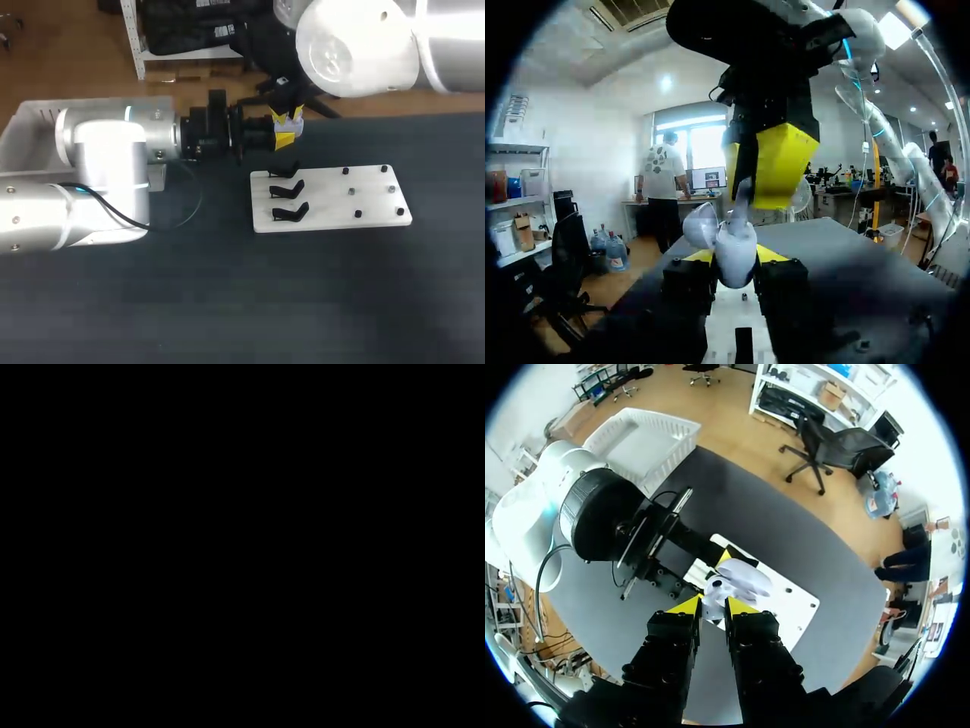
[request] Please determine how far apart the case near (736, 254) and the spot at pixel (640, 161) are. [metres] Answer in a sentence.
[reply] It comes to 3.47 meters.
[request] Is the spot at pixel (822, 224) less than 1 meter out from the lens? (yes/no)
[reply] Yes
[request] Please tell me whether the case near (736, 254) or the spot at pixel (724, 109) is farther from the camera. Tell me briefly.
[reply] The spot at pixel (724, 109), by depth.
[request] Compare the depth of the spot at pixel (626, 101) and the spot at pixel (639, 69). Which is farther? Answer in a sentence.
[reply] The farther one is the spot at pixel (626, 101).
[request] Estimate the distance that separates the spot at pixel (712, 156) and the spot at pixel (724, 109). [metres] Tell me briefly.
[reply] roughly 0.93 meters
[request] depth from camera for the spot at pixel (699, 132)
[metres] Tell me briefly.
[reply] Roughly 2.96 meters from the viewpoint.
